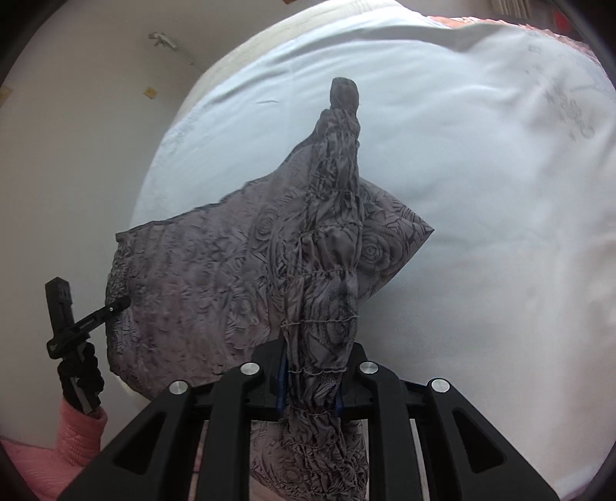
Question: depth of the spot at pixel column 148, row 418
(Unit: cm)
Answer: 4.6 cm

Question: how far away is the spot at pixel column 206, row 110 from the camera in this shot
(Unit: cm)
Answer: 54.5 cm

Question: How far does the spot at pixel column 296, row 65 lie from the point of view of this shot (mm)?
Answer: 348 mm

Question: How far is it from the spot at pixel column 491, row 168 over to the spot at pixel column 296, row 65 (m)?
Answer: 0.409 m

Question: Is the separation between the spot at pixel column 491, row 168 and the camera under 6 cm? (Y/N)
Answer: N

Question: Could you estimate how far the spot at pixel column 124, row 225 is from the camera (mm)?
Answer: 1025 mm

